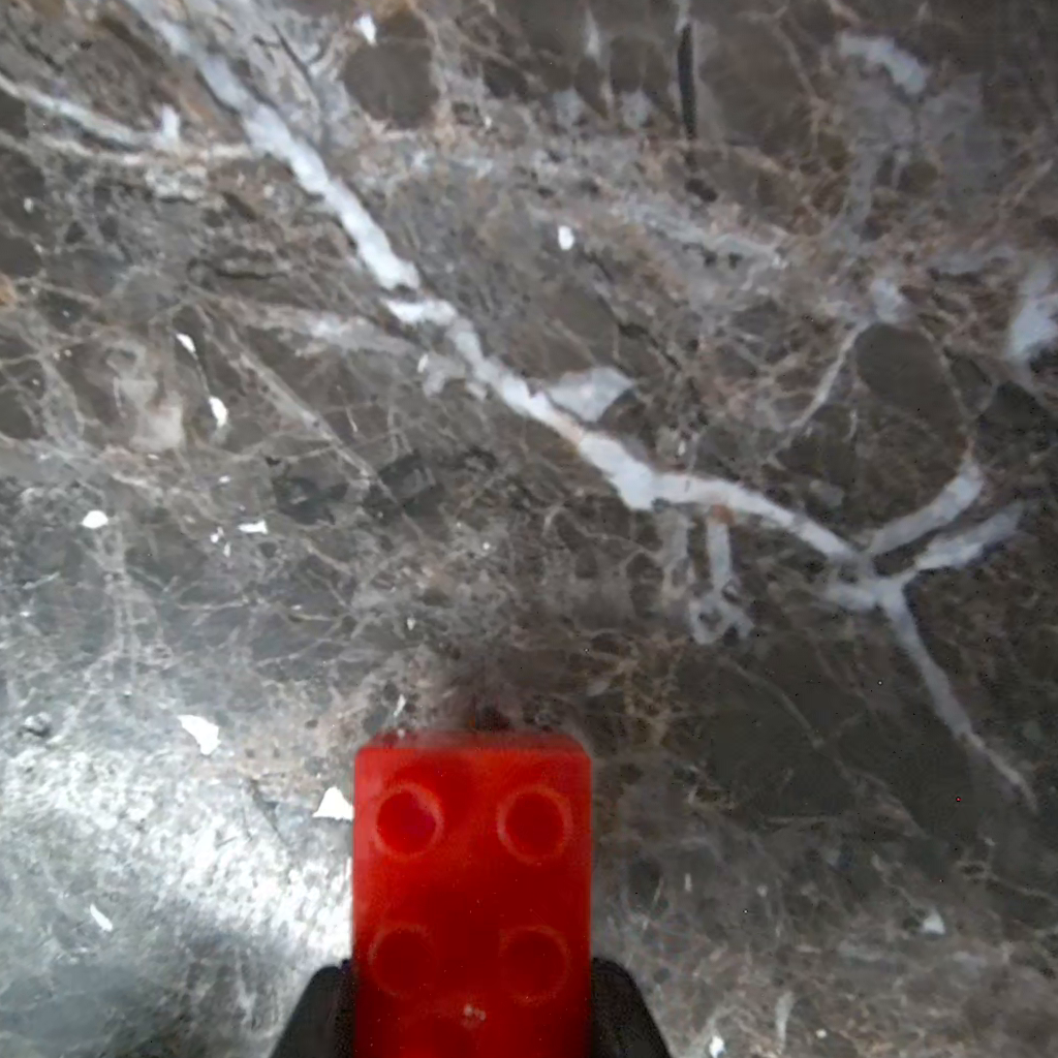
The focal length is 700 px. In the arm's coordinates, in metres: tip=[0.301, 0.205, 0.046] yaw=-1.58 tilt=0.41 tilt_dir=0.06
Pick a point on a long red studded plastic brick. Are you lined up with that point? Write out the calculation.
Long red studded plastic brick: at (470, 940)
Going straight down, the gripper lands at: (462, 1000)
Offset right in the image ≈ 0.002 m
Offset up in the image ≈ 0.012 m
Image right, in the arm's axes = (cos(yaw), sin(yaw)) = (cos(-1.58), sin(-1.58)) = (-0.009, -1.000)
Image up, in the arm's axes = (-sin(yaw), cos(yaw)) = (1.000, -0.009)
Move = offset right · image right + offset up · image up = 0.002 · (-0.009, -1.000) + 0.012 · (1.000, -0.009) = (0.012, -0.002) m
New position = tip + move = (0.301, 0.205) + (0.012, -0.002) = (0.313, 0.203) m
Length of the move = √(0.012² + (-0.002)²) = 0.012 m
Lined up (within 0.02 m)? 0.012 < 0.02, so yes
